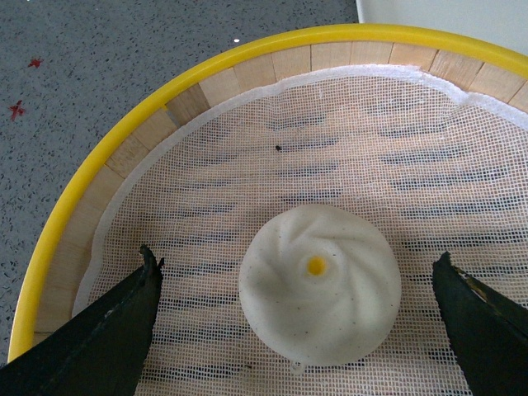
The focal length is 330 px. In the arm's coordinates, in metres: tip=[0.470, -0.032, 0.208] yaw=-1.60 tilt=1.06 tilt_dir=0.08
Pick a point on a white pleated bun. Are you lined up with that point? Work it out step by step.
White pleated bun: at (319, 285)
Going straight down, the gripper lands at: (293, 276)
Error right in the image ~ 0.008 m
Error up in the image ~ -0.004 m
Image right, in the arm's axes = (cos(yaw), sin(yaw)) = (cos(-1.60), sin(-1.60)) = (-0.029, -1.000)
Image up, in the arm's axes = (-sin(yaw), cos(yaw)) = (1.000, -0.029)
Move = error right * image right + error up * image up = 0.008 * (-0.029, -1.000) + (-0.004) * (1.000, -0.029) = (-0.004, -0.008) m
Goal = tip + move = (0.470, -0.032) + (-0.004, -0.008) = (0.466, -0.040) m
Distance to move = sqrt((-0.004)**2 + (-0.008)**2) = 0.009 m
Lined up (within 0.02 m)? 0.009 < 0.02, so yes
